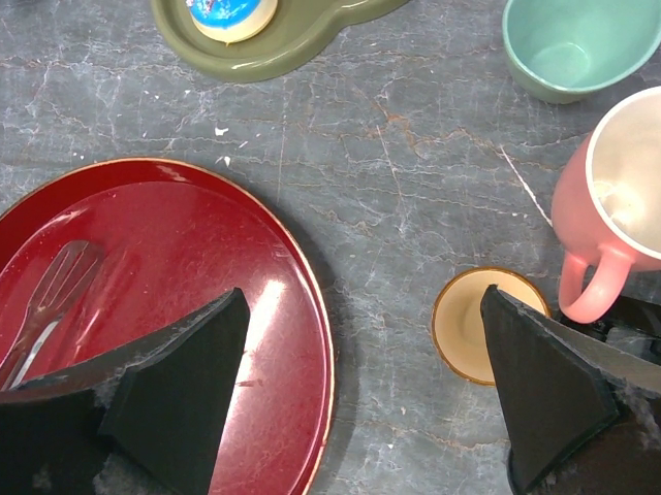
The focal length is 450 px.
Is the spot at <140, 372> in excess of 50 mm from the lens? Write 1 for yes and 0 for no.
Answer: 1
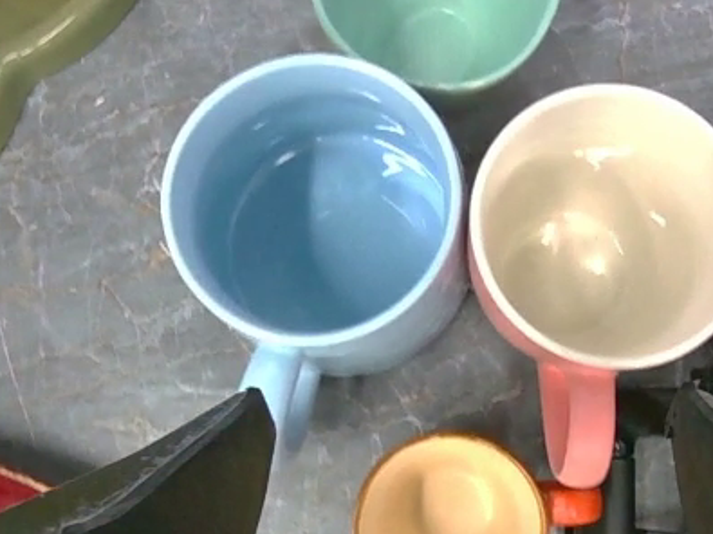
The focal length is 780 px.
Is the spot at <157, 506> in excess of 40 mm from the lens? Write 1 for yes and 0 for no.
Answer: 1
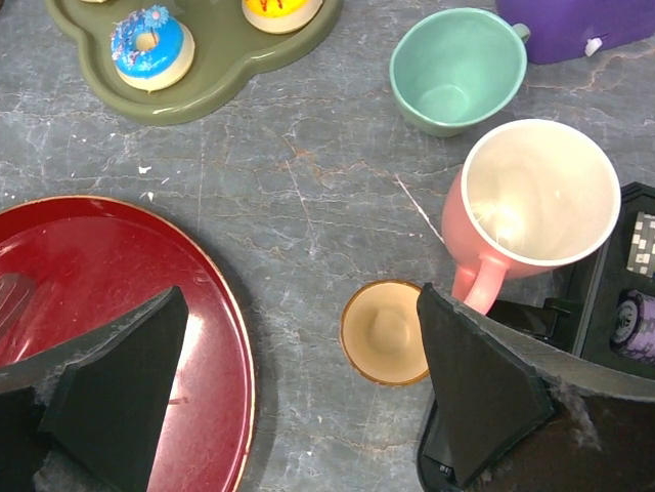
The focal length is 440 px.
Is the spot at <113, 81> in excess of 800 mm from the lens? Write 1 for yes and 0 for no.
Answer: 0
